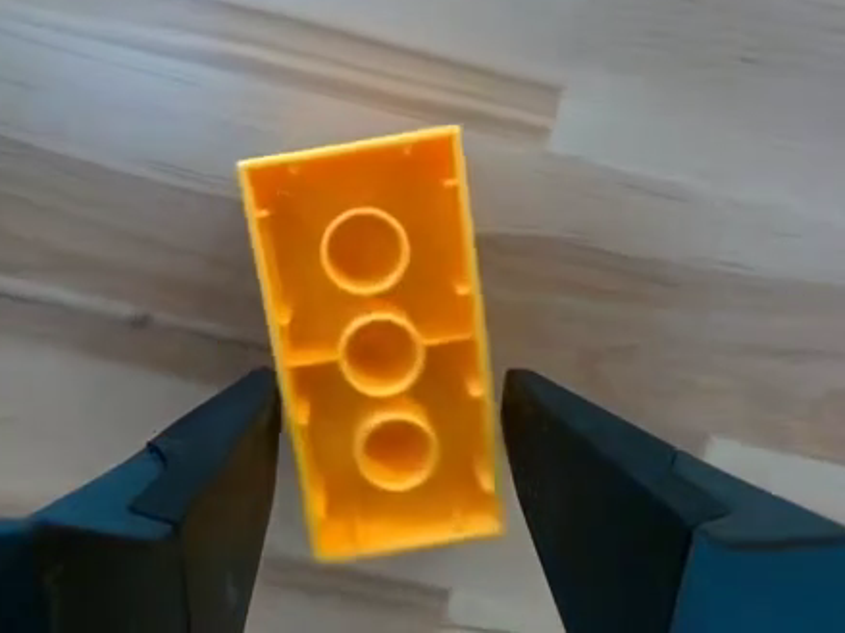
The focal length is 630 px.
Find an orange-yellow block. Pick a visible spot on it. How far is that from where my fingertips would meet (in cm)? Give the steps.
Where the fingertips would meet: at (403, 402), depth: about 11.0 cm
Orange-yellow block: at (360, 222), depth: about 8.9 cm
Forward = object depth - fingertip depth = 8.9 - 11.0 = -2.1 cm
Right of the fingertips: about -0.8 cm
Down from the fingertips: about -2.9 cm
Total distance = sqrt(forward^2 + right^2 + down^2) = sqrt((-2.1)^2 + (-0.8)^2 + (-2.9)^2) = 3.7 cm
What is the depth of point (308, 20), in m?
0.105
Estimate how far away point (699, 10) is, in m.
0.105
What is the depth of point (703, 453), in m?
0.122
